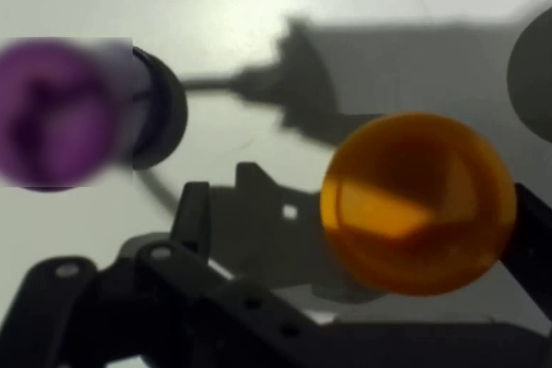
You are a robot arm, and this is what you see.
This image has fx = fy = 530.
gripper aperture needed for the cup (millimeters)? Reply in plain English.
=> Around 52 millimetres across.
